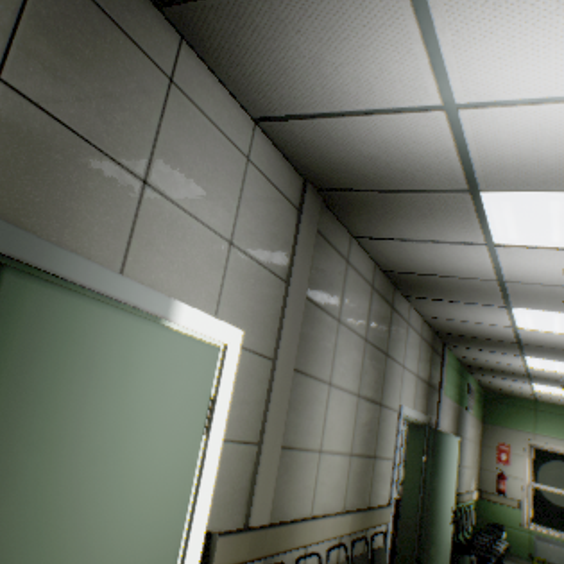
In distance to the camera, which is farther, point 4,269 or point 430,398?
point 430,398

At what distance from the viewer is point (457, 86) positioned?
254 centimetres

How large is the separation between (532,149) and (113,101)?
2059 mm

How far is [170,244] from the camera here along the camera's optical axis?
2.51 meters

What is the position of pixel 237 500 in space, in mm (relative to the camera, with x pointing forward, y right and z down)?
(3349, -280, 1178)

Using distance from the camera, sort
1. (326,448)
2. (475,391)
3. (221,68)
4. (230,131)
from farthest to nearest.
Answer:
(475,391) > (326,448) > (230,131) > (221,68)

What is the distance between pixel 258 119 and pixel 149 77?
3.13 feet

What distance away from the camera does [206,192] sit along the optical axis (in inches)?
108

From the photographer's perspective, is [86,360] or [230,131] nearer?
[86,360]

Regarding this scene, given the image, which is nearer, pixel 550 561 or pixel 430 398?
pixel 430 398

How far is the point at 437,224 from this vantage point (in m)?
4.27

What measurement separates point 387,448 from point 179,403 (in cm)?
424

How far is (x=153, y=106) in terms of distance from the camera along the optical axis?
228 centimetres

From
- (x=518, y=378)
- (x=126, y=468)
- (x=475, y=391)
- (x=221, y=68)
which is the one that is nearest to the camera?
(x=126, y=468)

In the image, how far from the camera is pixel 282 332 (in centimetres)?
366

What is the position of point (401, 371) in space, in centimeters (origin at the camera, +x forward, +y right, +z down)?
(690, 124, 93)

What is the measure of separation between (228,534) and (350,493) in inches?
93.4

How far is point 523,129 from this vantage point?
283 cm

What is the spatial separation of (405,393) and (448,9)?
5560 millimetres

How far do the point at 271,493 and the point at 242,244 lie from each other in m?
1.56

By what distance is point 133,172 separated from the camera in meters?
2.21

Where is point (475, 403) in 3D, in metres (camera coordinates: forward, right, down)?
(13.35, 3.82, 2.39)

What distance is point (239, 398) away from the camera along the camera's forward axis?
10.7 ft
